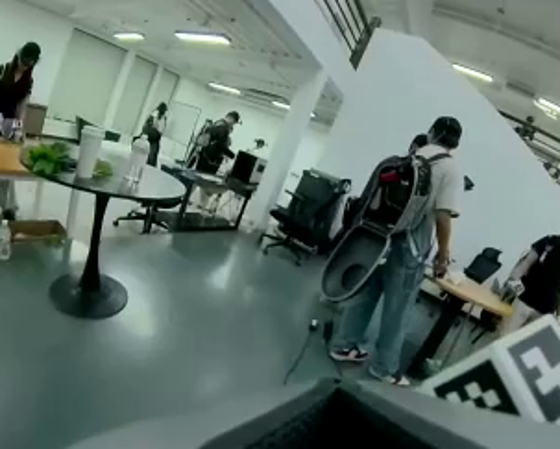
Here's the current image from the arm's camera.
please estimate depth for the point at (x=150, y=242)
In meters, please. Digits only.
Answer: 2.44
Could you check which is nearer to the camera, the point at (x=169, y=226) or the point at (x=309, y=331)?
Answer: point at (x=309, y=331)
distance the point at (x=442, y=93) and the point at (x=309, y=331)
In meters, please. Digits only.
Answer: 3.54
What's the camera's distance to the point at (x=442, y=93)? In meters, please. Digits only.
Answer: 3.23
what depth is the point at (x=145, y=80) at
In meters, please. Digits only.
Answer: 4.98
